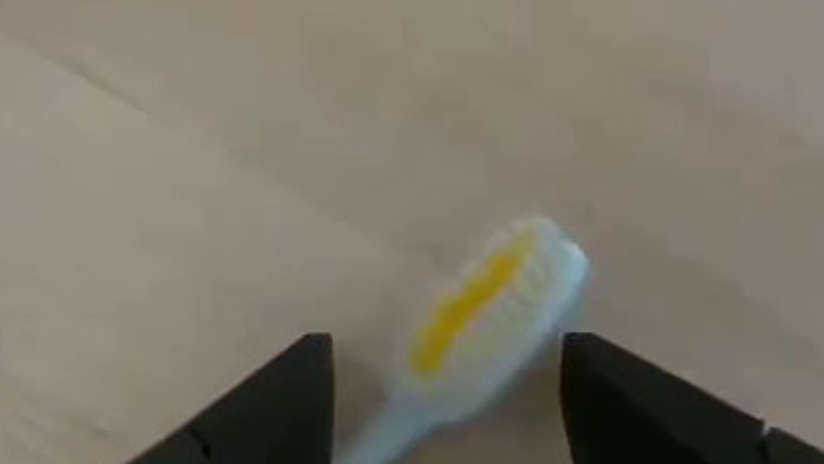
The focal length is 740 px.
fingertip distance (the toothbrush at (497, 319)) ... 0.009 metres
